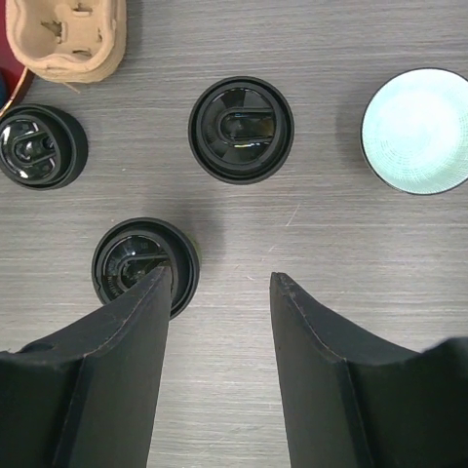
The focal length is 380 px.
**Where is the pale mint bowl at (x=426, y=129) left-right relative to the gripper fingers, and how far?**
0.198 m right

**Does the black lid at (x=240, y=119) appear on the left or right relative to the tool tip?**
right

**Looking down the gripper's axis, how far ahead of the tips is the black lid at (x=240, y=119)?**
0.186 m

**Moving forward 0.57 m along where it's aimed, does the hand stay short of the pale mint bowl at (x=426, y=129)? Write 1 for yes and 0 for no.**
0

